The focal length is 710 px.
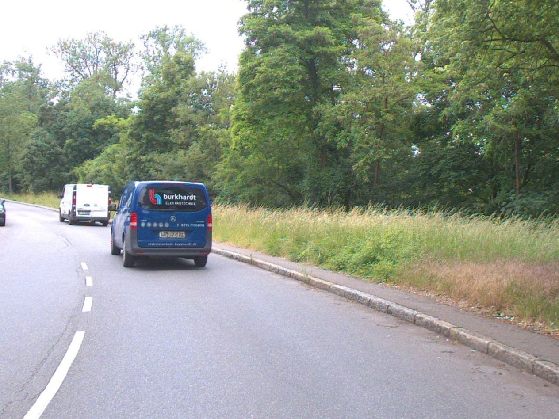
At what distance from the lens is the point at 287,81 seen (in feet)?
96.8

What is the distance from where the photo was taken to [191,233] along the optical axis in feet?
49.5

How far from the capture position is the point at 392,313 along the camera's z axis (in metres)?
9.99

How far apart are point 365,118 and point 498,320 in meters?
25.2

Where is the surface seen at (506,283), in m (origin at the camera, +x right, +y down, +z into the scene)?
(3.16, 0.97, 9.92)

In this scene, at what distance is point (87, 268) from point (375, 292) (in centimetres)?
736

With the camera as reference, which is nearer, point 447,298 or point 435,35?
point 447,298

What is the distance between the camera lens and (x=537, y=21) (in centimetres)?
1264

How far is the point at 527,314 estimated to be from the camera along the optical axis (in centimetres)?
914

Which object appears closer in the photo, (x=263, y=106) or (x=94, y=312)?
(x=94, y=312)

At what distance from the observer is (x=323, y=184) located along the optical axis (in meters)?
31.0

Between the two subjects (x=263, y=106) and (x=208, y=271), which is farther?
(x=263, y=106)

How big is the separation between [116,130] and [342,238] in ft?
174

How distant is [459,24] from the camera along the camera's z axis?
38.3 ft

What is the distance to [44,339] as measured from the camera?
813cm

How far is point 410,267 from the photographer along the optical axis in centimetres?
1278

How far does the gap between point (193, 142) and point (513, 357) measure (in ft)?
128

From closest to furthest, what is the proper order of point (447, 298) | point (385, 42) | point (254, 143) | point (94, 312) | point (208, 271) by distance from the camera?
point (94, 312) < point (447, 298) < point (208, 271) < point (385, 42) < point (254, 143)

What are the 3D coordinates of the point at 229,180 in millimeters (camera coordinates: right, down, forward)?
(-2596, -1452, 36792)

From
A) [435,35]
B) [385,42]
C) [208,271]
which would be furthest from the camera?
[385,42]

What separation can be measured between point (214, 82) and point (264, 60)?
14852 mm

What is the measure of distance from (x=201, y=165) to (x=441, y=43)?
3123cm

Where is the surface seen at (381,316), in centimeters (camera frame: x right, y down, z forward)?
(140, 140, 982)
